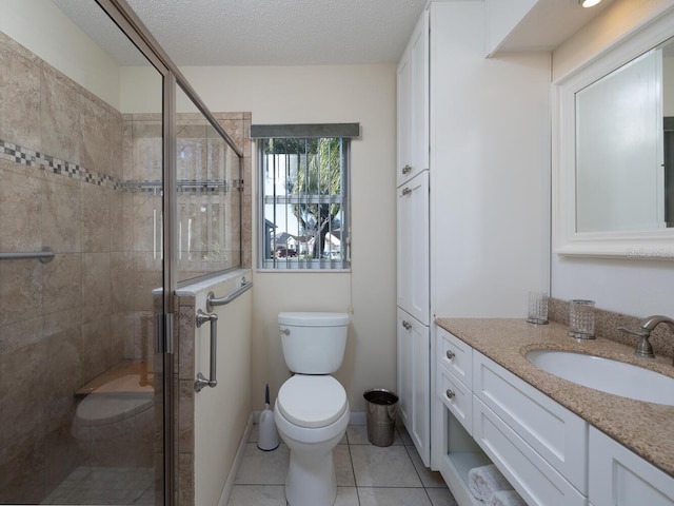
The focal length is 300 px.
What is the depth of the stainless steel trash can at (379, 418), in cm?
186.1
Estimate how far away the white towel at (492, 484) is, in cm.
106.9
